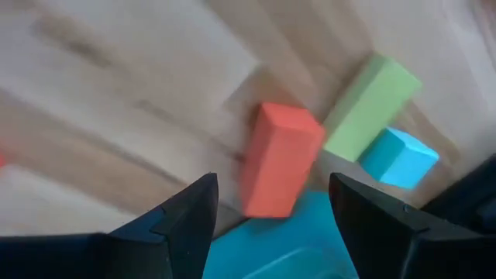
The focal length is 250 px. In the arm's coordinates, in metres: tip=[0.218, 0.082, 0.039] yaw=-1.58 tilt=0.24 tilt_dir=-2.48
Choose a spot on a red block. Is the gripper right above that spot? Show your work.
Red block: pixel (280, 158)
Where the gripper would land: (267, 151)
Offset right in the image ≈ 0.007 m
Offset up in the image ≈ -0.005 m
Image right, in the arm's axes = (cos(yaw), sin(yaw)) = (cos(-1.58), sin(-1.58)) = (-0.009, -1.000)
Image up, in the arm's axes = (-sin(yaw), cos(yaw)) = (1.000, -0.009)
Move = offset right × image right + offset up × image up = 0.007 × (-0.009, -1.000) + (-0.005) × (1.000, -0.009) = (-0.005, -0.007) m
New position = tip + move = (0.218, 0.082) + (-0.005, -0.007) = (0.213, 0.075) m
Distance to move = √((-0.005)² + (-0.007)²) = 0.009 m
Lined up (within 0.02 m)? 0.009 < 0.02, so yes
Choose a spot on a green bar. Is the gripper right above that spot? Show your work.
Green bar: pixel (372, 106)
Where the gripper would land: (267, 151)
Offset right in the image ≈ 0.066 m
Offset up in the image ≈ 0.013 m
Image right, in the arm's axes = (cos(yaw), sin(yaw)) = (cos(-1.58), sin(-1.58)) = (-0.009, -1.000)
Image up, in the arm's axes = (-sin(yaw), cos(yaw)) = (1.000, -0.009)
Move = offset right × image right + offset up × image up = 0.066 × (-0.009, -1.000) + 0.013 × (1.000, -0.009) = (0.012, -0.066) m
New position = tip + move = (0.218, 0.082) + (0.012, -0.066) = (0.230, 0.016) m
Distance to move = √(0.012² + (-0.066)²) = 0.067 m
Lined up (within 0.02 m)? 0.067 ≥ 0.02, so no
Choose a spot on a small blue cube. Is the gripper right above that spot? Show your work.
Small blue cube: pixel (397, 157)
Where the gripper would land: (267, 151)
Offset right in the image ≈ 0.081 m
Offset up in the image ≈ -0.015 m
Image right, in the arm's axes = (cos(yaw), sin(yaw)) = (cos(-1.58), sin(-1.58)) = (-0.009, -1.000)
Image up, in the arm's axes = (-sin(yaw), cos(yaw)) = (1.000, -0.009)
Move = offset right × image right + offset up × image up = 0.081 × (-0.009, -1.000) + (-0.015) × (1.000, -0.009) = (-0.016, -0.081) m
New position = tip + move = (0.218, 0.082) + (-0.016, -0.081) = (0.202, 0.001) m
Distance to move = √((-0.016)² + (-0.081)²) = 0.083 m
Lined up (within 0.02 m)? 0.083 ≥ 0.02, so no
